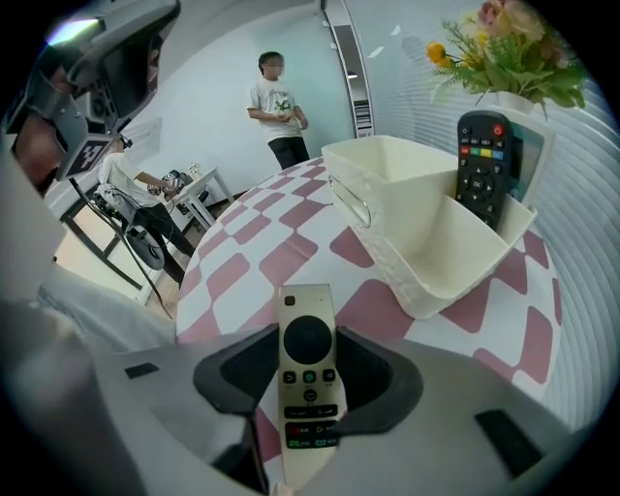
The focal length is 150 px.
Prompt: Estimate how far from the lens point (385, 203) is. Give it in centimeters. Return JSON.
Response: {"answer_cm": 10.1}

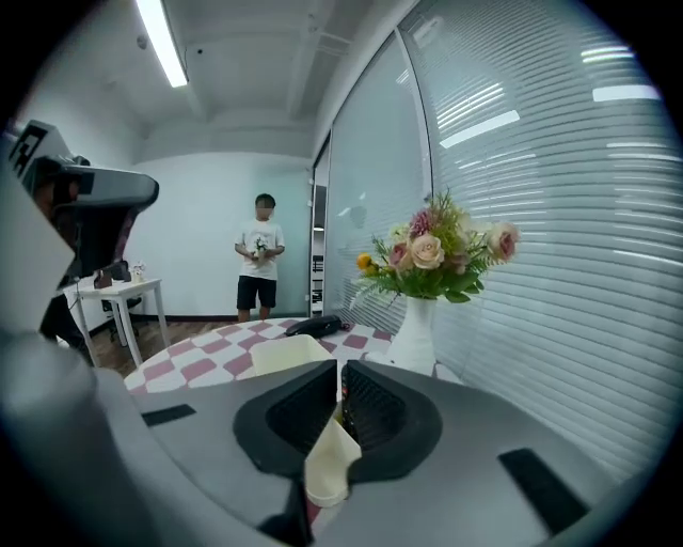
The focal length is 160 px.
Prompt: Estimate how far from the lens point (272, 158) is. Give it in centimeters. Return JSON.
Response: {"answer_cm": 188.2}

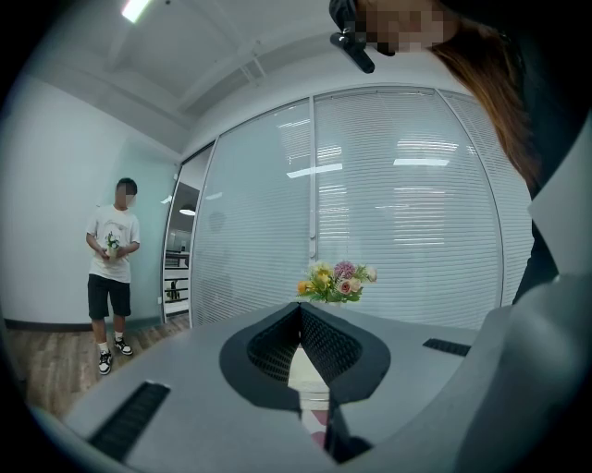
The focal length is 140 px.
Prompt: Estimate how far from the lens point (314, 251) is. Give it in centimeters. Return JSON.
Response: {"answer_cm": 67.6}

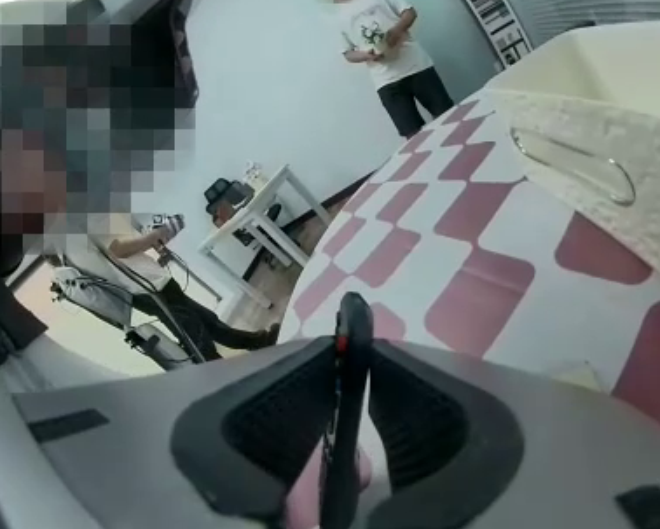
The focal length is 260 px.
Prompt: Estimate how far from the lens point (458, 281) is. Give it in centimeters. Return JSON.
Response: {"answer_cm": 21.2}

